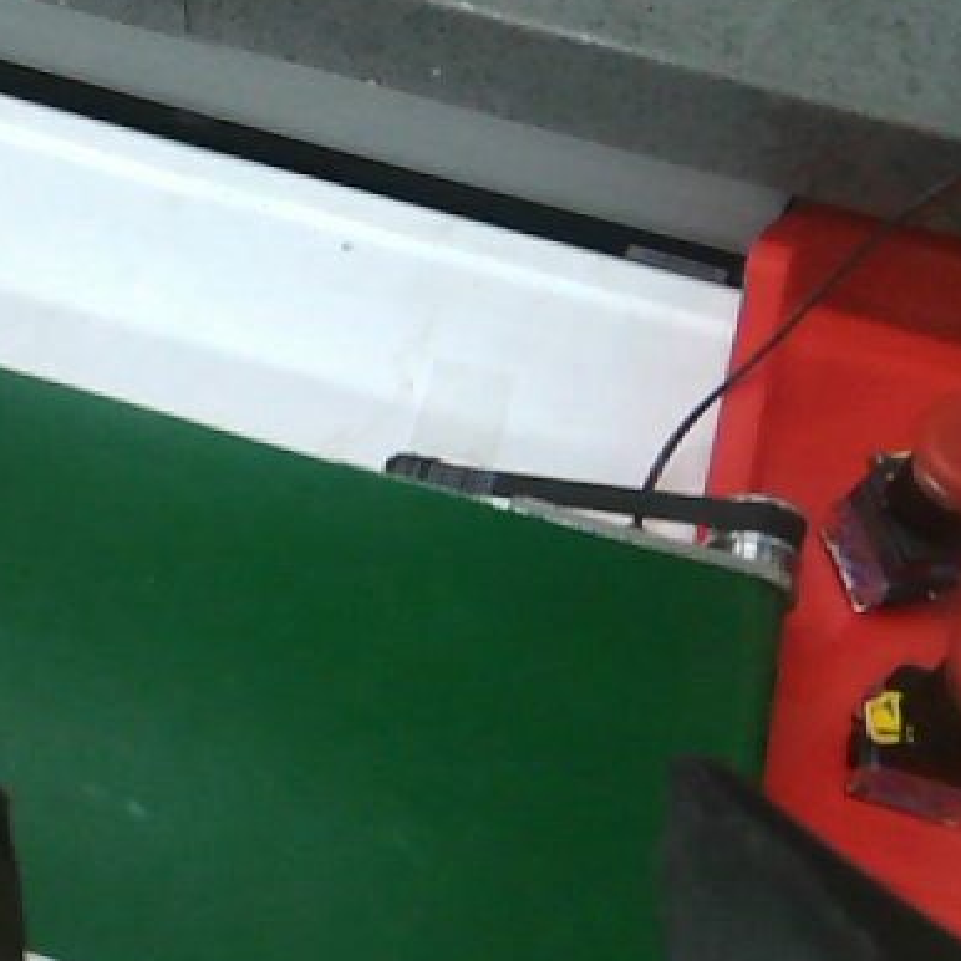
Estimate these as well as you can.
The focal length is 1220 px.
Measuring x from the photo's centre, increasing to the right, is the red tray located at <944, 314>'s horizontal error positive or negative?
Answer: positive
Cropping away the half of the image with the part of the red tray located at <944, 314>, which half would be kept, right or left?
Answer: left
